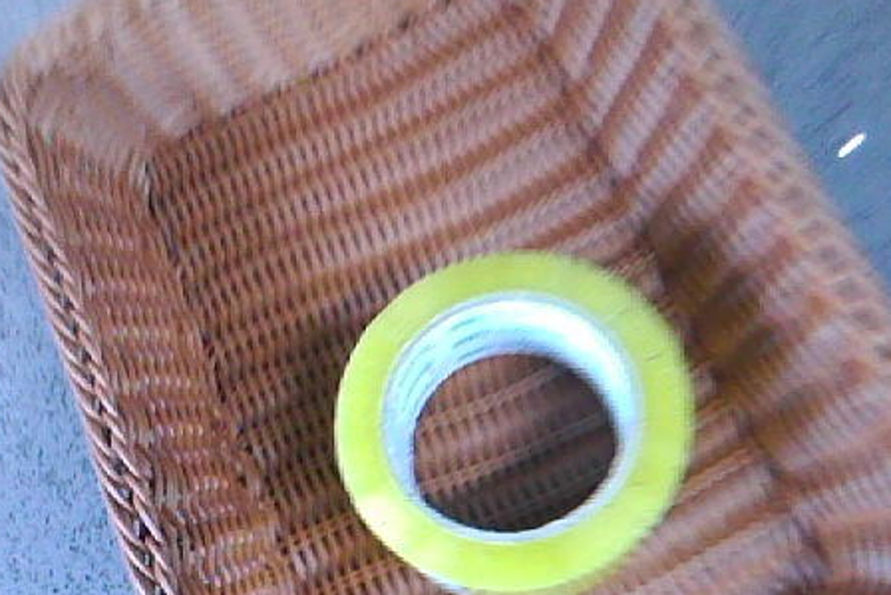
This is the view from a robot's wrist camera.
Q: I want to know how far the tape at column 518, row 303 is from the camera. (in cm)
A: The range from the camera to the tape at column 518, row 303 is 31.7cm.
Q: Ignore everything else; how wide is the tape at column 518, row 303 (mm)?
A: Side to side, the width of the tape at column 518, row 303 is about 113mm.
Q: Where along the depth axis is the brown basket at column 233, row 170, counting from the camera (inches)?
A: Along the camera's viewing axis, the brown basket at column 233, row 170 is 15.9in out.
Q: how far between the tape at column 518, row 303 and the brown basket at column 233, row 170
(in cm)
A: The real-world distance between the tape at column 518, row 303 and the brown basket at column 233, row 170 is approximately 15.1cm.
